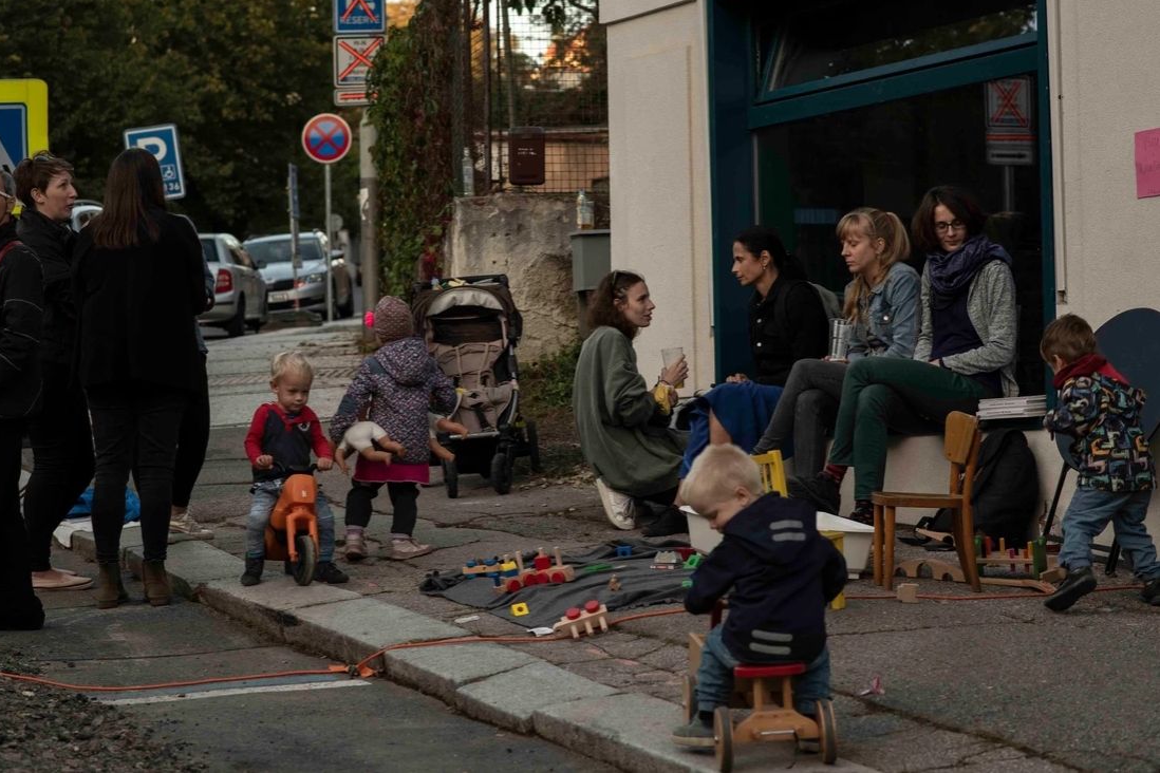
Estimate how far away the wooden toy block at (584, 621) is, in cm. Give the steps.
Opposite edges: (553, 629), (607, 613)
True span ~ 21.6 cm
Apparent span = sqrt((607 - 553)**2 + (629 - 613)**2) = 56 px
Focal length ~ 1910 px
Depth = focal length * true span / apparent span = 1910 * 21.6 / 56 = 736.7 cm
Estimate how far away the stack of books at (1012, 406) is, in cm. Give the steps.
Opposite edges: (976, 411), (1047, 407)
True span ~ 33.0 cm
Apparent span = sqrt((1047 - 976)**2 + (411 - 407)**2) = 71 px
Depth = focal length * true span / apparent span = 1910 * 33.0 / 71 = 887.7 cm
